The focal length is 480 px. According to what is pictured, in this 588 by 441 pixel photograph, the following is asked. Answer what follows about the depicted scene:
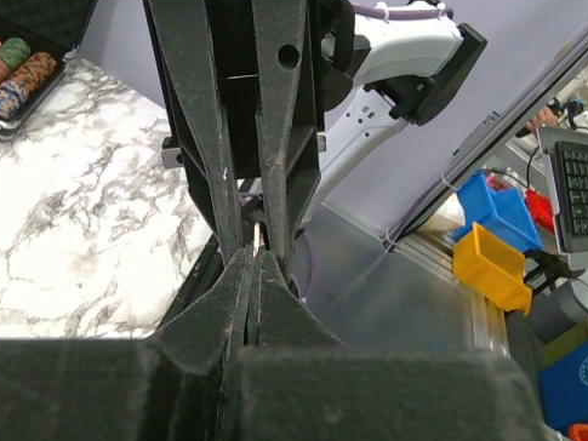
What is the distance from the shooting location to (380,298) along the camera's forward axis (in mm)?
851

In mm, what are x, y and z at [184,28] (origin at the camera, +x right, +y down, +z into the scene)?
(-40, -70, 169)

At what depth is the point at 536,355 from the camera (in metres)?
2.54

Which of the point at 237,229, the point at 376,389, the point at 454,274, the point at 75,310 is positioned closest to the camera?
the point at 376,389

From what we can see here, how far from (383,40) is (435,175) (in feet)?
1.74

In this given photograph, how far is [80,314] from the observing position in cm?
55.3

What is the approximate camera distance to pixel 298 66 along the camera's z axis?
17.3 cm

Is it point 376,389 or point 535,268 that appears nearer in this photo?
point 376,389

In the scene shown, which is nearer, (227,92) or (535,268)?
(227,92)

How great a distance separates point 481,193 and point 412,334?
1.462ft

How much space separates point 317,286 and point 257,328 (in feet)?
2.32

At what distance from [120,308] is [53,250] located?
0.11m

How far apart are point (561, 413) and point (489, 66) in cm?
193.0

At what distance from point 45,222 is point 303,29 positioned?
0.54 meters

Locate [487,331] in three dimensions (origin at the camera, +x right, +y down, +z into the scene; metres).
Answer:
(0.383, 0.218, 0.958)

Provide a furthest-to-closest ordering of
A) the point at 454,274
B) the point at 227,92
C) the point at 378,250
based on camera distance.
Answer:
the point at 454,274, the point at 378,250, the point at 227,92

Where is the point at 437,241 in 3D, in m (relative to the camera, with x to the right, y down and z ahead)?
(0.319, 0.046, 1.074)

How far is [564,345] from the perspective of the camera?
2.48m

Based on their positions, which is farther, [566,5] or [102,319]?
[566,5]

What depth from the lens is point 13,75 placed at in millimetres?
680

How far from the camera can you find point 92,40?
86.9 centimetres

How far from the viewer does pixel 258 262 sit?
13.6 cm

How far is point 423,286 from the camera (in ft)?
3.10
